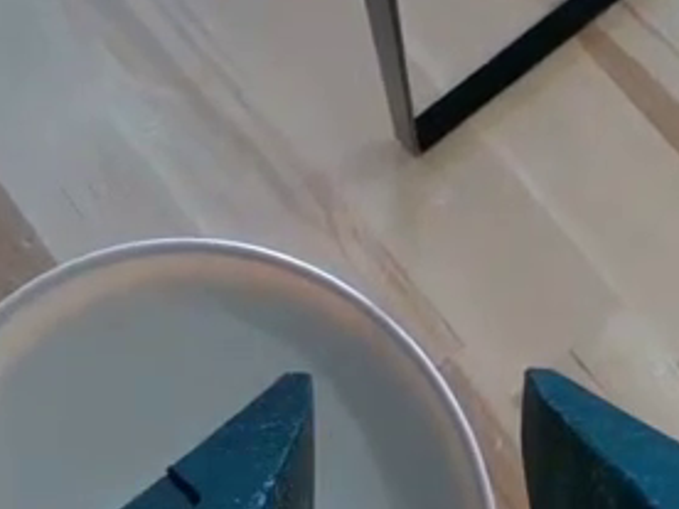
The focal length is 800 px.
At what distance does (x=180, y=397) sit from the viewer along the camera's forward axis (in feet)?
0.838

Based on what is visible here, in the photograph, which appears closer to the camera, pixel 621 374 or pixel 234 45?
pixel 621 374

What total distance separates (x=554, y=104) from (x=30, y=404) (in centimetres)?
19.5

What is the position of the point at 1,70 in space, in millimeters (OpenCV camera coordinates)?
(-118, -64, 280)

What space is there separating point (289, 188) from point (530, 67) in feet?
0.287

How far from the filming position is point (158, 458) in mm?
253

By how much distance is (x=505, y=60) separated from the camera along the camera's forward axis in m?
0.261

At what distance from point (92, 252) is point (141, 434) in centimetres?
6.2

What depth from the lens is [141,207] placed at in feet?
0.876

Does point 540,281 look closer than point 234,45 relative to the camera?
Yes

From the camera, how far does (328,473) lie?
0.247 metres

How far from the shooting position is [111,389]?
0.846ft

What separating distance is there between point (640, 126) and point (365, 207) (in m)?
0.091

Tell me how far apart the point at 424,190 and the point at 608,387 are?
0.084 m

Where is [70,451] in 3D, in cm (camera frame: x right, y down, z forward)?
(-8.7, 6.3, 25.6)

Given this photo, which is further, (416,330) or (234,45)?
(234,45)

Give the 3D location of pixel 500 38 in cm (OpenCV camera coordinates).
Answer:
(5.3, -7.1, 26.2)

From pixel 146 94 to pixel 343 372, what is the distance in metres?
0.115

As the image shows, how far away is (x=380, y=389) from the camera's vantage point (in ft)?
0.818

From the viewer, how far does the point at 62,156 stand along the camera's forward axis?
10.73 inches

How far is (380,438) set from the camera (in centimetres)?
24.7
